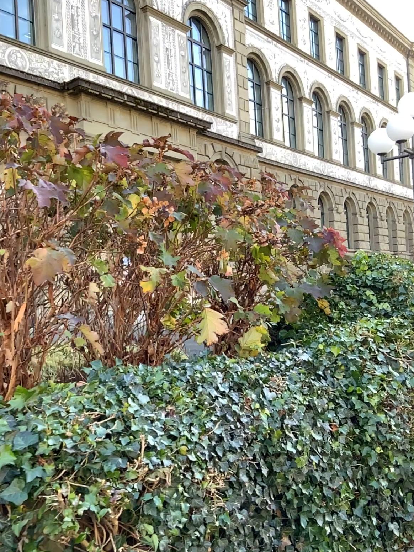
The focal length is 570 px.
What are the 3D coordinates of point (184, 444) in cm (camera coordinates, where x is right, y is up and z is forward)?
(-8, -63, 213)

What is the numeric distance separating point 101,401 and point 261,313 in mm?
1532

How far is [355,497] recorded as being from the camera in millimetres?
3016

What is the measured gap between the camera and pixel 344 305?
4.32 m

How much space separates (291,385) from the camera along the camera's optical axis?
116 inches

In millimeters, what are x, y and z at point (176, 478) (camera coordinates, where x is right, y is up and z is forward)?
(-107, -720, 2004)

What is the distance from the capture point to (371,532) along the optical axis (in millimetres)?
3096

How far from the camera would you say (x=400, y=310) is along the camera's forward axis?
13.9 ft

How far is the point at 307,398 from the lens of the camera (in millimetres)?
2927

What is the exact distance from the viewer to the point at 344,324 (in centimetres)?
384

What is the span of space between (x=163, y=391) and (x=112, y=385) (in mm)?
226

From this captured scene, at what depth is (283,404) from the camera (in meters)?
2.77

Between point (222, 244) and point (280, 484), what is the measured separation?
134 cm

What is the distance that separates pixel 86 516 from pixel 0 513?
0.80 ft

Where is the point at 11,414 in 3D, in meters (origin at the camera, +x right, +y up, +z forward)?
(-0.68, -0.48, 1.97)

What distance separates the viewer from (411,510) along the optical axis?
3563mm
